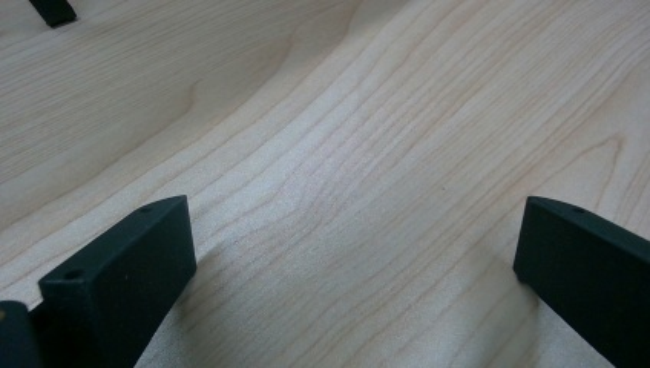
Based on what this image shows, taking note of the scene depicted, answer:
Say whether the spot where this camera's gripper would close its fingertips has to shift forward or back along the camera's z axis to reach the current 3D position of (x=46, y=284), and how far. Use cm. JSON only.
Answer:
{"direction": "back", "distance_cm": 6.2}

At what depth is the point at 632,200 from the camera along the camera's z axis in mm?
127

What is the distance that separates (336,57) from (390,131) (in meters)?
0.05

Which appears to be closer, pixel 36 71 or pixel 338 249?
pixel 338 249

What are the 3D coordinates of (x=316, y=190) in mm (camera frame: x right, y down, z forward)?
(-3, 2, 128)

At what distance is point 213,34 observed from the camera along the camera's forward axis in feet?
0.58

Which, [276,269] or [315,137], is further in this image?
[315,137]

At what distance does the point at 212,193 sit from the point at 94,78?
0.09m

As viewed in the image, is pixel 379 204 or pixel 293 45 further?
pixel 293 45

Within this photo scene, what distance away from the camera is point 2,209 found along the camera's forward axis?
0.397ft

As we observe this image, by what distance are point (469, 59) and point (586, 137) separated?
0.06 m

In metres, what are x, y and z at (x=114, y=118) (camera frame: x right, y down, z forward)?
(-0.093, -0.029, 0.145)

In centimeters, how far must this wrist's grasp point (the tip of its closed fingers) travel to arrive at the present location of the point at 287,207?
2.6

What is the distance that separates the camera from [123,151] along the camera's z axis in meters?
0.14

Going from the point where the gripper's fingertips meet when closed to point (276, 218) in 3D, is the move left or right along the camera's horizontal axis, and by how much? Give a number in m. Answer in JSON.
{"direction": "left", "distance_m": 0.027}

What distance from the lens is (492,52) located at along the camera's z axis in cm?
17.2

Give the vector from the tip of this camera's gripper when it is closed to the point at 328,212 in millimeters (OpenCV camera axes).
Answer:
(-8, 3, 10)

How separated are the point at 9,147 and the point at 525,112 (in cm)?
22.3

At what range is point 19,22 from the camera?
18.5 cm

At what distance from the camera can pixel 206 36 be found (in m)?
0.18

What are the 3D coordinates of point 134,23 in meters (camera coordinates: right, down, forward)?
(-0.106, -0.089, 0.183)

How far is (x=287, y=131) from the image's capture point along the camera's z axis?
0.466 feet

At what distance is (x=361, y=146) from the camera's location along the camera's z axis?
0.14 m

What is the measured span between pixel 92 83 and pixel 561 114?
0.22 m
